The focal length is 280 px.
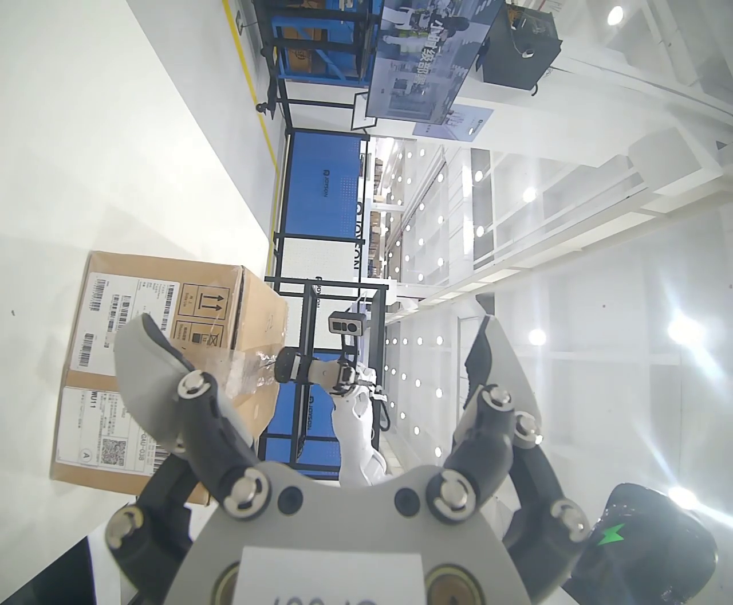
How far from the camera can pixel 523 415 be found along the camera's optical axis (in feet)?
0.264

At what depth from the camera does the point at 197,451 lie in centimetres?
6.8

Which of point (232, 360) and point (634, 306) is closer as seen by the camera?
point (232, 360)

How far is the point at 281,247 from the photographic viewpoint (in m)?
3.466

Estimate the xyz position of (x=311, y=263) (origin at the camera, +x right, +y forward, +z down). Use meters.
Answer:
(-0.491, 3.458, -0.550)

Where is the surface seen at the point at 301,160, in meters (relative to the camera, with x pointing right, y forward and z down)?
(-0.648, 3.605, -1.953)

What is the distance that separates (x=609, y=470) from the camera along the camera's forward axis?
3.642 meters

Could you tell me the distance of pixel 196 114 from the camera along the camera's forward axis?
1.524 meters

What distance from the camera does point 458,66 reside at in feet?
7.279

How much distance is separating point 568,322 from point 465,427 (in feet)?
17.688

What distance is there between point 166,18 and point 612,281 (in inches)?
221.58

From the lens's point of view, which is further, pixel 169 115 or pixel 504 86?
pixel 504 86

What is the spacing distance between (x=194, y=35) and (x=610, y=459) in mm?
6343

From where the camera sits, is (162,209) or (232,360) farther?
(162,209)

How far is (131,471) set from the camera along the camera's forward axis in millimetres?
244

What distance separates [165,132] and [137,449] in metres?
0.407

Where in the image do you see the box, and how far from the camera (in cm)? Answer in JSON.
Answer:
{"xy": [172, 320], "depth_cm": 26.9}

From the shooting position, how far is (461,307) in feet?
18.312
